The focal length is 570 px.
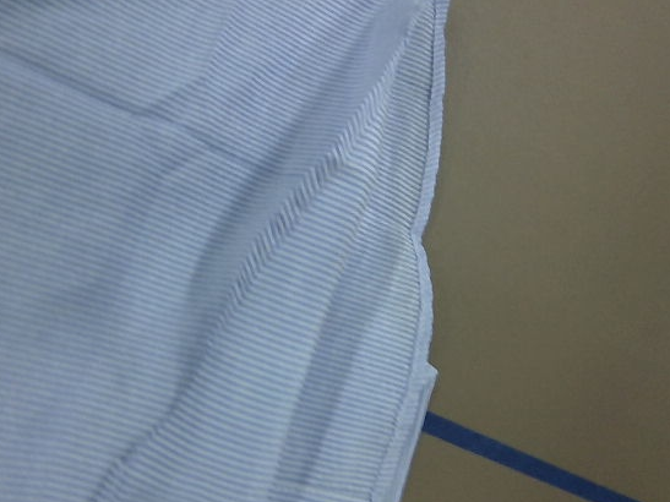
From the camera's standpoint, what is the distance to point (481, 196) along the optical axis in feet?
0.945

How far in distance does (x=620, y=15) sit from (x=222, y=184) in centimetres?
26.7

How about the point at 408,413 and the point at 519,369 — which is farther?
the point at 519,369

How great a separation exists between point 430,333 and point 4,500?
0.576 feet

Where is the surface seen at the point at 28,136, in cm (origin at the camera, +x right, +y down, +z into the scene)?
(-11.1, -4.1, 20.2)

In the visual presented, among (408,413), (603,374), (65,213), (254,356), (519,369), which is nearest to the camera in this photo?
(65,213)

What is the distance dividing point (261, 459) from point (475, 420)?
11.1 cm

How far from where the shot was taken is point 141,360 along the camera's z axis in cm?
21.1

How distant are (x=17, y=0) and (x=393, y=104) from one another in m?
0.159

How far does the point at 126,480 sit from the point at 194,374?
0.142ft

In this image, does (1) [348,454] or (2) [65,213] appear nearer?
(2) [65,213]

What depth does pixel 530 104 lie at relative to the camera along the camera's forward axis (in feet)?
1.002

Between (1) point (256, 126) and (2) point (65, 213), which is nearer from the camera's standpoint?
(2) point (65, 213)

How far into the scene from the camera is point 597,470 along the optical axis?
1.005ft

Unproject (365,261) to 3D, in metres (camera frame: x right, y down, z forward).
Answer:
(0.014, 0.005, 0.254)

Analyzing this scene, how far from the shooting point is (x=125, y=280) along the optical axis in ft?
0.694

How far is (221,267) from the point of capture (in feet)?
0.743

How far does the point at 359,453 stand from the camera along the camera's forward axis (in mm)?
244

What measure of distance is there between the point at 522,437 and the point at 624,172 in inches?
6.43

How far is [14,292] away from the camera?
7.64 inches

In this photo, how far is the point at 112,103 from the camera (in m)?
0.217

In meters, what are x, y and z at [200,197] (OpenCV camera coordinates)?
(-0.054, -0.022, 0.228)

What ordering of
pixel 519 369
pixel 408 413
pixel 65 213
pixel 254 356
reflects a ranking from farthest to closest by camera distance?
pixel 519 369, pixel 408 413, pixel 254 356, pixel 65 213
